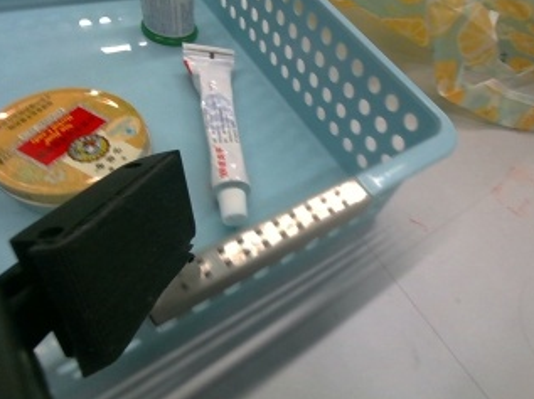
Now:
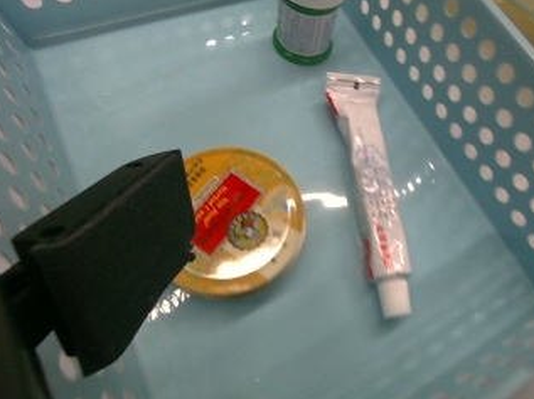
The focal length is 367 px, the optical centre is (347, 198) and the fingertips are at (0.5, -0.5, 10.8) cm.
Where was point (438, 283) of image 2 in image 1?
[279, 205]
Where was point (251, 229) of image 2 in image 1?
[93, 147]
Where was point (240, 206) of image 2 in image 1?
[84, 130]
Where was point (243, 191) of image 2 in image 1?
[88, 119]
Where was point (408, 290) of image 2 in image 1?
[245, 199]
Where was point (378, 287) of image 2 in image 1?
[216, 196]
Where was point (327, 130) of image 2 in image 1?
[186, 90]
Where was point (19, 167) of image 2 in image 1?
out of view
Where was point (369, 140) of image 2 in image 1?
[218, 91]
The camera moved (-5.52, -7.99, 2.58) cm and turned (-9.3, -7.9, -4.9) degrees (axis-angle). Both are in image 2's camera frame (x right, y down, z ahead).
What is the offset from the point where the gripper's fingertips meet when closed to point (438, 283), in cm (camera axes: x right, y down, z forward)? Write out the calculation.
Match in image 1: (279, 205)
Lens distortion: small
Without the rotation = (279, 205) rotated by (9.3, 7.9, 4.9) degrees = (332, 142)
Parallax in y = 142 − 283 = -141 px
Pixels from centre = 142 − 198 = -56 px
Depth = (focal length × move down − pixels from centre × move ahead) ÷ parallax = (367 × (-7.99) − (-56) × 2.58) ÷ (-141) = (-2932.33 − (-144.48)) ÷ (-141) = -2787.85 ÷ (-141) = 19.8 cm
Right of the camera = (x − centre x) × depth ÷ focal length = (438 − 347) × 19.8 ÷ 367 = 4.9 cm
Down from the camera = (y − centre y) × depth ÷ focal length = (283 − 198) × 19.8 ÷ 367 = 4.6 cm
Offset = (right, down, depth) − fingertips = (4.9, 4.6, 19.8) − (0.5, -0.5, 10.8) = (4.4, 5.1, 9.0) cm
Between the fingers? no
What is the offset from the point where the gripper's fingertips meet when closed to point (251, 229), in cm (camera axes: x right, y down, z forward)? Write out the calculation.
Match in image 1: (93, 147)
Lens distortion: small
Without the rotation = (93, 147) rotated by (9.3, 7.9, 4.9) degrees = (161, 72)
Parallax in y = 72 − 229 = -157 px
Pixels from centre = 72 − 198 = -126 px
Depth = (focal length × move down − pixels from centre × move ahead) ÷ parallax = (367 × (-7.99) − (-126) × 2.58) ÷ (-157) = (-2932.33 − (-325.08)) ÷ (-157) = -2607.25 ÷ (-157) = 16.6 cm
Right of the camera = (x − centre x) × depth ÷ focal length = (251 − 347) × 16.6 ÷ 367 = -4.3 cm
Down from the camera = (y − centre y) × depth ÷ focal length = (229 − 198) × 16.6 ÷ 367 = 1.4 cm
Offset = (right, down, depth) − fingertips = (-4.3, 1.4, 16.6) − (0.5, -0.5, 10.8) = (-4.8, 1.9, 5.8) cm
Between the fingers? no
